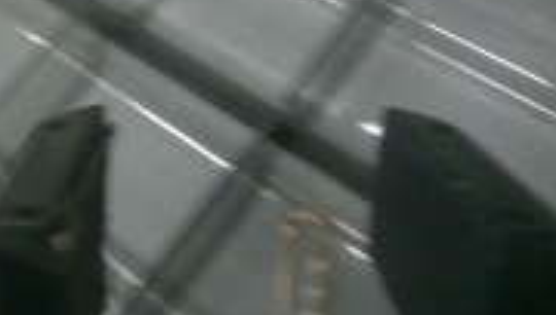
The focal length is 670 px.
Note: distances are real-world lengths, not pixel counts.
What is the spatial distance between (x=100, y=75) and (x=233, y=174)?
0.05m

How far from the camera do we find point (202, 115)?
7.11 inches

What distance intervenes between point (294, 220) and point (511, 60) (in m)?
0.07

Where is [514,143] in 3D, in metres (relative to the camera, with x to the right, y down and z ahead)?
(0.056, -0.004, 0.174)

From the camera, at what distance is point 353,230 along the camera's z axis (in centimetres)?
16.8

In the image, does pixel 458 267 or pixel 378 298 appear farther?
pixel 378 298

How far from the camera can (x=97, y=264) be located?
0.09m

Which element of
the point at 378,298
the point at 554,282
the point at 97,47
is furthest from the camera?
the point at 97,47

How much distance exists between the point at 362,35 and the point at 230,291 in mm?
77

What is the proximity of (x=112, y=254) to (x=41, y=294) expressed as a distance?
0.10 meters

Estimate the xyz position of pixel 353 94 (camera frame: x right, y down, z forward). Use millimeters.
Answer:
(19, -17, 181)

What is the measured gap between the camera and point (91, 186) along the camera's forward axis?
85 millimetres

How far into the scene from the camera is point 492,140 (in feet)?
0.57

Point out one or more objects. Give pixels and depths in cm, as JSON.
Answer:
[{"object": "small pale strip", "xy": [301, 291], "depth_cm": 16.3}]

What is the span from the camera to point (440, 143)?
0.09 metres

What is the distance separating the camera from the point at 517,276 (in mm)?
77

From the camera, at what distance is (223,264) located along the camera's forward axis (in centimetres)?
16.6

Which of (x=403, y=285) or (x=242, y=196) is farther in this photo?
(x=242, y=196)
